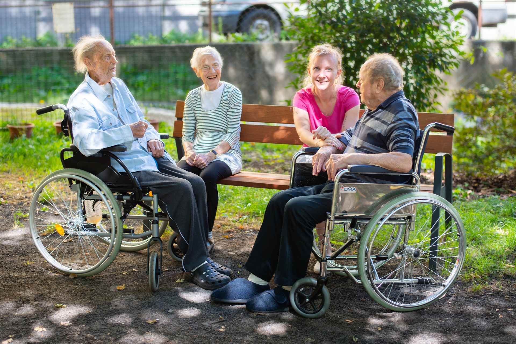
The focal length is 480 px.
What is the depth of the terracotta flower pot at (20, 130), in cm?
647.7
